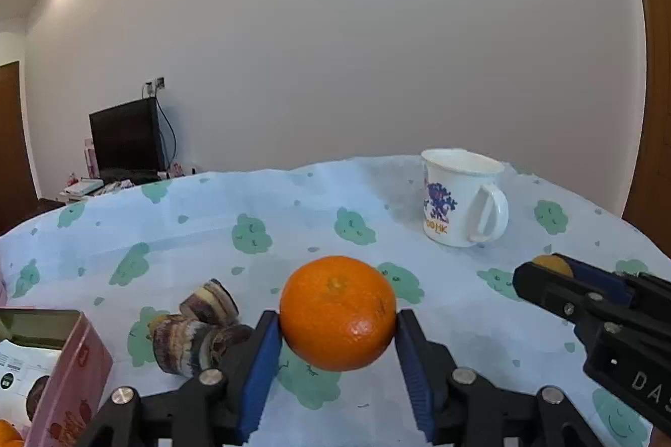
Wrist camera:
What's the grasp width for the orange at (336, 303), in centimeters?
4.3 centimeters or so.

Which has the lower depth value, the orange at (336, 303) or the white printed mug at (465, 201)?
The orange, it seems.

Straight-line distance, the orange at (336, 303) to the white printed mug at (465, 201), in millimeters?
~249 millimeters

